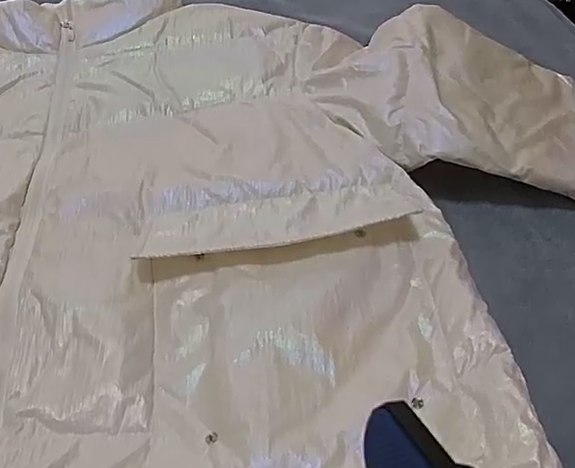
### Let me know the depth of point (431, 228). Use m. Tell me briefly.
The depth of point (431, 228) is 0.356 m.

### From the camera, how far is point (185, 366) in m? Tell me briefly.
Point (185, 366) sits 0.289 m from the camera.

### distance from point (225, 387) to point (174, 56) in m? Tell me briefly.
The direct distance between point (225, 387) and point (174, 56) works out to 0.344 m.

